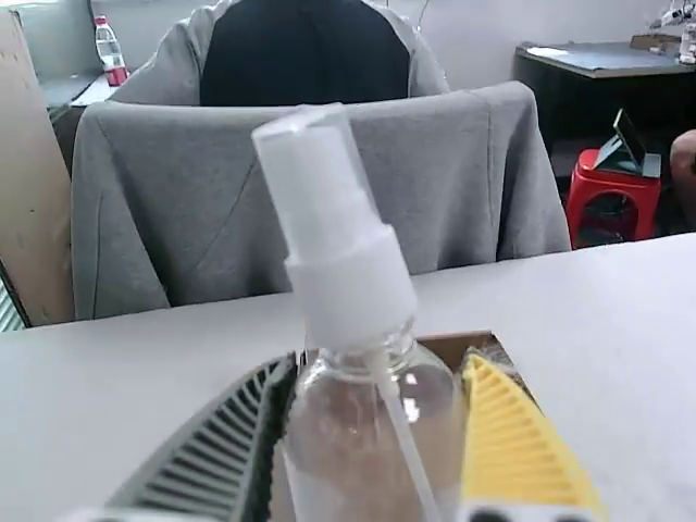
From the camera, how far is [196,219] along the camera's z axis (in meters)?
0.487

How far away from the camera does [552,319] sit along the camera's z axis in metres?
0.475

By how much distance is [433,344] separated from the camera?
38.4cm

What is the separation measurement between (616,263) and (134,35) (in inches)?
79.64

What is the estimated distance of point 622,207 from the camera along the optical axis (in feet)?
4.929

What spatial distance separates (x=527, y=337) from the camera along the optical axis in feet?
1.488

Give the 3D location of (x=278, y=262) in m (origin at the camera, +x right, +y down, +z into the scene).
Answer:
(-0.076, 0.001, 0.528)

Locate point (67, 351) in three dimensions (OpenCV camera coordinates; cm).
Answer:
(-26.8, 8.6, 46.9)

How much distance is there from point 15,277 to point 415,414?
1.143 m

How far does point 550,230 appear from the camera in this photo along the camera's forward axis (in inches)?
22.20

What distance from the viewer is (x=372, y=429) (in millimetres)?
132

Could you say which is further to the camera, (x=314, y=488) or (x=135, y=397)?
(x=135, y=397)

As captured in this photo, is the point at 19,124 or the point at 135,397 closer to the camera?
the point at 135,397

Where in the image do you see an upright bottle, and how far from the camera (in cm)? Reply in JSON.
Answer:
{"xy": [346, 419], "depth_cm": 13.4}

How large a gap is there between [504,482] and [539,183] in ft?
1.575

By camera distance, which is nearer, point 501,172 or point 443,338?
point 443,338

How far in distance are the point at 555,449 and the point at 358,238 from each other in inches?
2.68

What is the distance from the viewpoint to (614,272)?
53.8 cm
